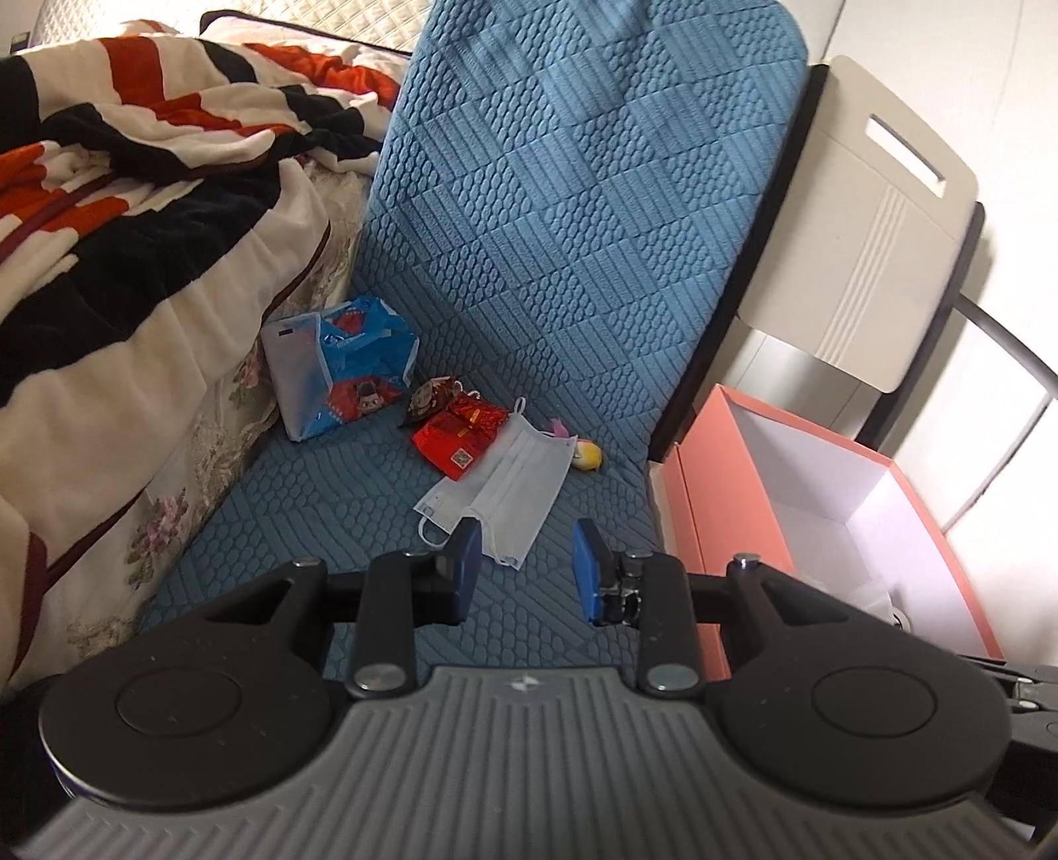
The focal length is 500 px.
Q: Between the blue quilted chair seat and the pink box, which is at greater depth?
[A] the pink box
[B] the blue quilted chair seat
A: [A] the pink box
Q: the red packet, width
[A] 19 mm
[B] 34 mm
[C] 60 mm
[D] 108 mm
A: [C] 60 mm
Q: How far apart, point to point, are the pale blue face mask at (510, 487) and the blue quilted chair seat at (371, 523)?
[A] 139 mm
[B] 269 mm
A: [A] 139 mm
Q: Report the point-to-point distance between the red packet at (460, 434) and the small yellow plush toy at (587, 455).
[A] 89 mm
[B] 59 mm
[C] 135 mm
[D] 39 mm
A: [C] 135 mm
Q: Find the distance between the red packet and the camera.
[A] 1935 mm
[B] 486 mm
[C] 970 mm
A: [B] 486 mm
